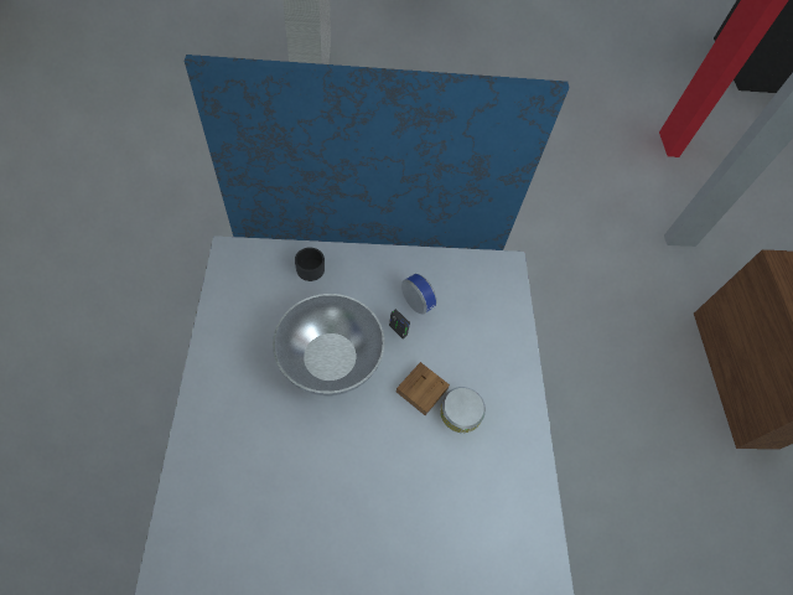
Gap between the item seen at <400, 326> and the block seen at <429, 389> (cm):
6.9 centimetres
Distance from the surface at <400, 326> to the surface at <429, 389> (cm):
14.3 centimetres
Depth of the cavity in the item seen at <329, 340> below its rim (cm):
7.0 centimetres
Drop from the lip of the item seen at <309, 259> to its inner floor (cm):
3.5 centimetres
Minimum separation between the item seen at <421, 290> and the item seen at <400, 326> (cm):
4.8 centimetres
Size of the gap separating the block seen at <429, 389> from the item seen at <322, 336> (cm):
5.7 centimetres
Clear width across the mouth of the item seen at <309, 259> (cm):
5.6 centimetres
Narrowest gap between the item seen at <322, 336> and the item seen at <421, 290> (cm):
10.1 centimetres
